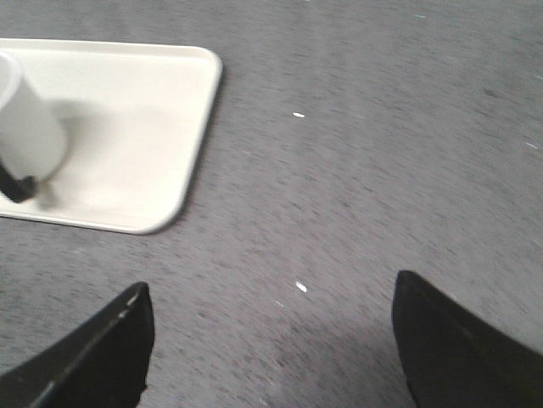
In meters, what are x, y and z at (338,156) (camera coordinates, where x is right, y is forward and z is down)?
(0.063, 0.373, -0.033)

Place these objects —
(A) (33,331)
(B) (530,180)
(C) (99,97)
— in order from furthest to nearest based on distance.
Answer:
(C) (99,97)
(B) (530,180)
(A) (33,331)

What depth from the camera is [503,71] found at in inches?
16.20

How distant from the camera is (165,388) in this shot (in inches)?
11.14

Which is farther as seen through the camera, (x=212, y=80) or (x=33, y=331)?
(x=212, y=80)

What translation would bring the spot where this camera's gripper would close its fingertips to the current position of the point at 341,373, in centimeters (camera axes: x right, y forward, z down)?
(4.5, 16.2, 8.7)

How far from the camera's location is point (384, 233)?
329 millimetres

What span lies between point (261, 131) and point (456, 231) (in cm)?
18.9

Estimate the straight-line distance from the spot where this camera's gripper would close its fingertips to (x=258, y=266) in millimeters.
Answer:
209

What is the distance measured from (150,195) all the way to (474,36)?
0.368 metres

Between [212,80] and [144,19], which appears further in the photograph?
[144,19]

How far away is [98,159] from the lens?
391mm

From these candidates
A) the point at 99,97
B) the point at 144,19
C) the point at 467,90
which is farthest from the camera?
the point at 144,19

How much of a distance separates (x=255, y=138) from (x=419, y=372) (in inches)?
12.29

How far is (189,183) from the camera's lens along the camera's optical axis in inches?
14.60

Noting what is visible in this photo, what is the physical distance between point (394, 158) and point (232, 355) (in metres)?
0.211

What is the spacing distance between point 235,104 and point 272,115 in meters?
0.041

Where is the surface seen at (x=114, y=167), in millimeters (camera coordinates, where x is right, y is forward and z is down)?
(-142, 385, -25)

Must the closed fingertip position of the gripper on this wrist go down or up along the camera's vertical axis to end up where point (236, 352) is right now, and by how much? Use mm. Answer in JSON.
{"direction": "down", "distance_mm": 77}

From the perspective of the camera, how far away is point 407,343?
104mm

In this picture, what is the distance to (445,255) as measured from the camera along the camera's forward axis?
31.6cm

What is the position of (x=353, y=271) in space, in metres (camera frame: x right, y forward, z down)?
(0.064, 0.315, 0.058)

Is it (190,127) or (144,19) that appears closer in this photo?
(190,127)

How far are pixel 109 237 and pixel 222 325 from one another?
123 millimetres

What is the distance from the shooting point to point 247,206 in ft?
1.159

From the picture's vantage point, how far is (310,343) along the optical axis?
29.0 cm

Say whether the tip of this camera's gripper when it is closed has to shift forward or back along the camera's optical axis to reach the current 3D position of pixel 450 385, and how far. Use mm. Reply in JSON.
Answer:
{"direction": "back", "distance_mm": 34}
